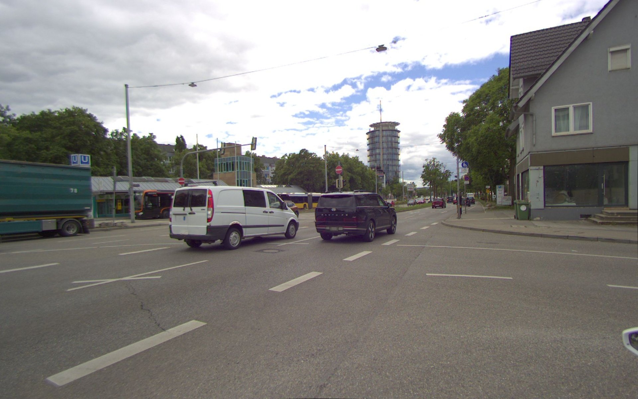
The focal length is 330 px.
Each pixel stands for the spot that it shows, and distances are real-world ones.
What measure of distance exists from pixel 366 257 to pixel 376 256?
25cm

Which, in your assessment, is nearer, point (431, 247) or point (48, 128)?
point (431, 247)

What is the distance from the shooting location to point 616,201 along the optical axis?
54.0ft

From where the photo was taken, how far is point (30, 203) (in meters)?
15.9

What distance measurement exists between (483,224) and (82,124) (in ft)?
183

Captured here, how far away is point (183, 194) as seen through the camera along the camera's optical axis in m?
8.57

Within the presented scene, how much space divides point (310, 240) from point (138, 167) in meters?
55.0

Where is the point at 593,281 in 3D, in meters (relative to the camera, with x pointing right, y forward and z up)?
(4.81, 5.79, -1.35)

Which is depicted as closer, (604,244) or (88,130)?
(604,244)

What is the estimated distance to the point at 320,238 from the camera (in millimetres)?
11628

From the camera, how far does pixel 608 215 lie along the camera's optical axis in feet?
50.3

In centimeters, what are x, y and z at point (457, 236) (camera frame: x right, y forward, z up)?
(481, 1163, -117)

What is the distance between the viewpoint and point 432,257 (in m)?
7.76

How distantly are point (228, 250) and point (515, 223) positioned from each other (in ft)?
41.4

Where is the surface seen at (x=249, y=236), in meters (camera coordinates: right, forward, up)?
(-2.75, 12.42, -1.27)

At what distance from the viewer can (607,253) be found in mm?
8243

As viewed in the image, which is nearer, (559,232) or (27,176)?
(559,232)

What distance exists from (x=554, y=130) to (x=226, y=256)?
59.6ft

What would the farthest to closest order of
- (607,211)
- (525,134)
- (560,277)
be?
(525,134), (607,211), (560,277)

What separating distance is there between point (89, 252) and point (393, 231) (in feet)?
34.4

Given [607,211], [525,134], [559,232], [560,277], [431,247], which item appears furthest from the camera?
[525,134]

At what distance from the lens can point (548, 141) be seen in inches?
692

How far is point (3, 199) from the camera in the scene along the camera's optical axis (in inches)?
589
